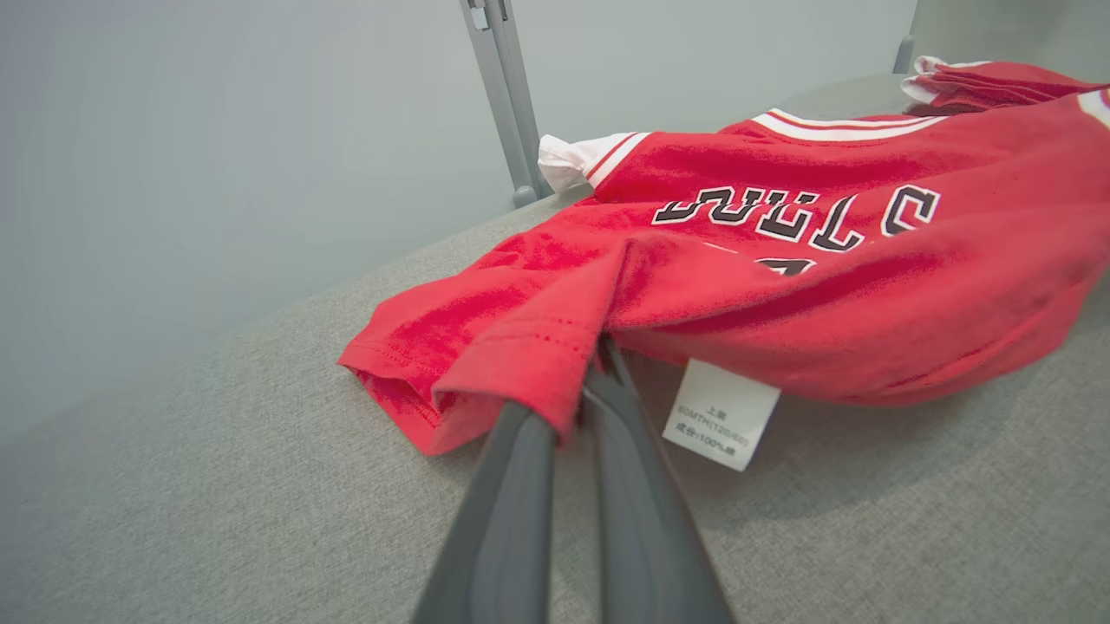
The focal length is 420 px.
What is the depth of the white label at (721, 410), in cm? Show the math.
True size ≈ 2.6 cm
Edges: (705, 457), (735, 375)
Apparent size = √((735 − 705)² + (457 − 375)²) = 87 px
Distance = focal length × true size / apparent size = 420 × 2.6 / 87 = 12.6 cm
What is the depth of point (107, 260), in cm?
47.4
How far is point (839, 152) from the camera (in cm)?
26.2
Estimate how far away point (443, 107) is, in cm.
55.6
